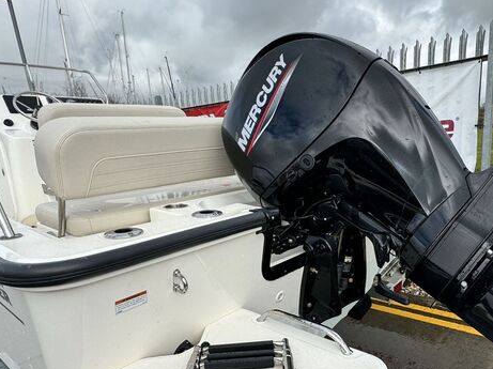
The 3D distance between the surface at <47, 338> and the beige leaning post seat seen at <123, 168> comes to 0.65 meters.
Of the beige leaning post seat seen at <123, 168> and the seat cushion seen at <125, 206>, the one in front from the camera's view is the beige leaning post seat.
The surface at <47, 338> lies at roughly 1.46 meters from the camera.
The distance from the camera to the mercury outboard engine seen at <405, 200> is 1.52 meters.
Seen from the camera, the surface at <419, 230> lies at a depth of 1.50 meters.
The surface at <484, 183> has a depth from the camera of 1.50 meters.
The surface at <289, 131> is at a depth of 1.66 meters.
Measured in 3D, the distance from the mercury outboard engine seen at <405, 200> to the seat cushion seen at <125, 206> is 1.14 meters.
